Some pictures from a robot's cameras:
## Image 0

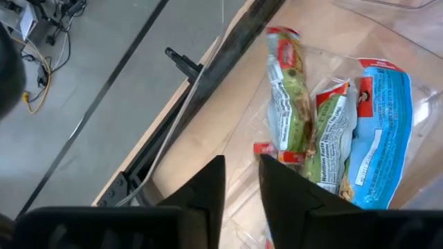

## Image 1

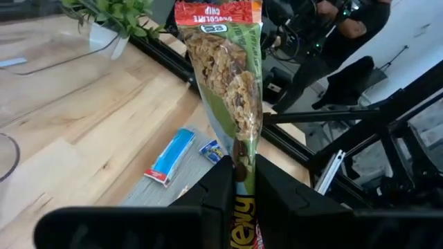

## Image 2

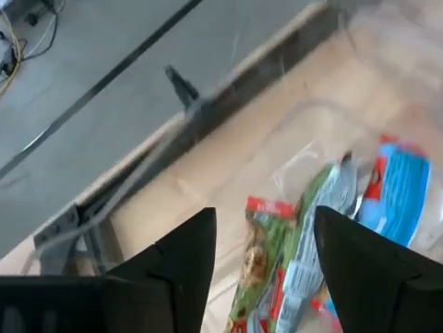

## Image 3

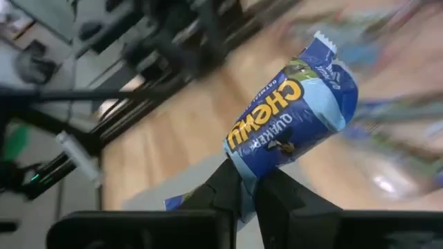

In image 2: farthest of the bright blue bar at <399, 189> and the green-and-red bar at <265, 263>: The green-and-red bar
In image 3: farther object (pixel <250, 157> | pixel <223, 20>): Pixel <223, 20>
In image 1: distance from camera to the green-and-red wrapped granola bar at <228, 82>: 9 cm
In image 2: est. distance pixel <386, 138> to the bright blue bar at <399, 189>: 5 cm
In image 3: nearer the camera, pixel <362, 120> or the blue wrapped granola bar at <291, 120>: The blue wrapped granola bar at <291, 120>
